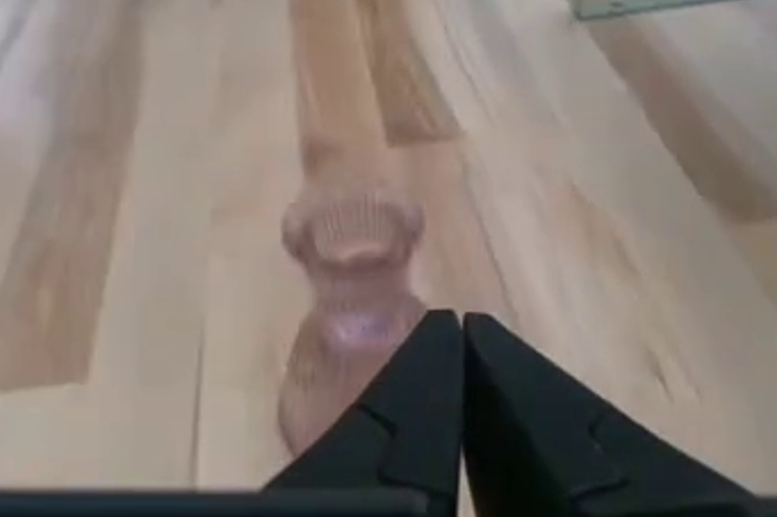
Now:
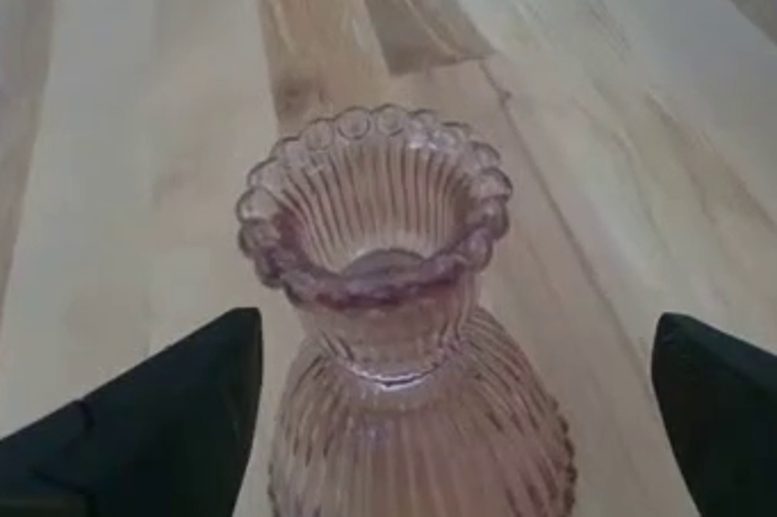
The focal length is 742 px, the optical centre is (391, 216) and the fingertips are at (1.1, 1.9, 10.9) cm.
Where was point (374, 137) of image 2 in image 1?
[359, 193]
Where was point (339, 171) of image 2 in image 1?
[338, 208]
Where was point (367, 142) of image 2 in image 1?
[355, 195]
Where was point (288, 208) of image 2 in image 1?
[310, 225]
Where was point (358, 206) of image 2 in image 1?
[348, 227]
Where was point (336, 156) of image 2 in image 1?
[337, 200]
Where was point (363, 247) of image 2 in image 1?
[349, 249]
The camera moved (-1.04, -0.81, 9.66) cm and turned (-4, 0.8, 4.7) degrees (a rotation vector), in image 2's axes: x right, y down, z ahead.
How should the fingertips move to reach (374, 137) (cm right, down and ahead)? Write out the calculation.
Match in image 1: (359, 193)
Lens distortion: small, but there's too little parallax to triangulate reliably
Estimated depth ≈ 11.8 cm
Right of the camera = (x - centre x) · depth / focal length = (374 - 391) · 11.8 / 742 = -0.3 cm
Down from the camera = (y - centre y) · depth / focal length = (137 - 216) · 11.8 / 742 = -1.3 cm
Offset = (right, down, depth) - fingertips = (-0.3, -1.3, 11.8) - (1.1, 1.9, 10.9) = (-1.4, -3.2, 0.9) cm
Between the fingers? no
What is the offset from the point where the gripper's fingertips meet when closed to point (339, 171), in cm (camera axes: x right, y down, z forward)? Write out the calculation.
Match in image 1: (338, 208)
Lens distortion: small, but there's too little parallax to triangulate reliably
Estimated depth ≈ 11.8 cm
Right of the camera = (x - centre x) · depth / focal length = (339 - 391) · 11.8 / 742 = -0.8 cm
Down from the camera = (y - centre y) · depth / focal length = (171 - 216) · 11.8 / 742 = -0.7 cm
Offset = (right, down, depth) - fingertips = (-0.8, -0.7, 11.8) - (1.1, 1.9, 10.9) = (-1.9, -2.6, 0.9) cm
Between the fingers? no
